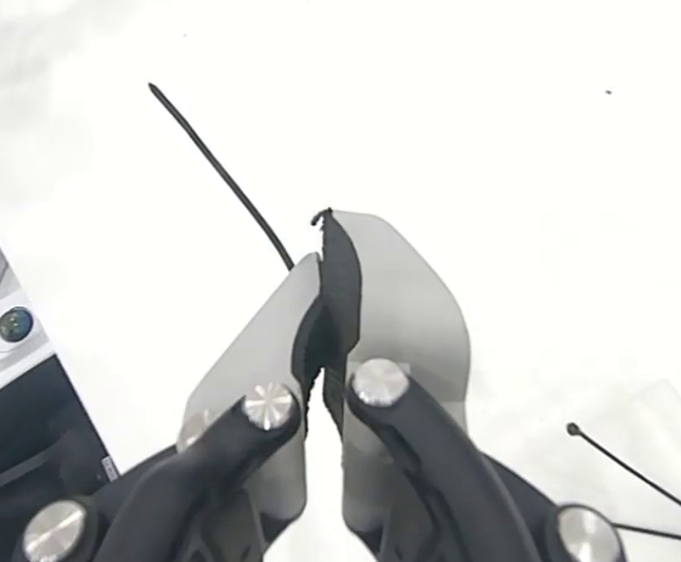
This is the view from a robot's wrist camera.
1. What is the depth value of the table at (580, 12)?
approximately 322 millimeters
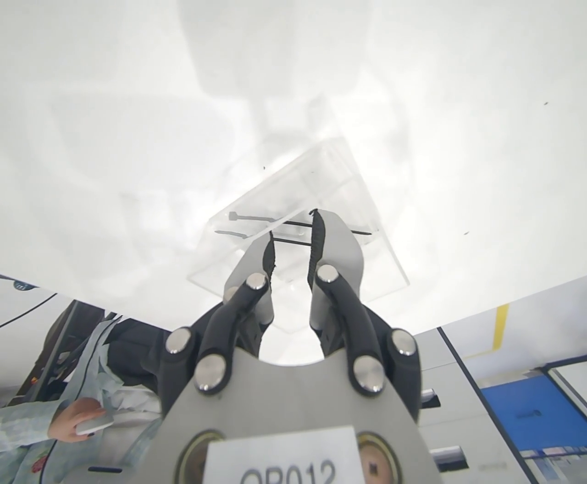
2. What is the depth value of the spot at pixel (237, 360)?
approximately 65 millimeters
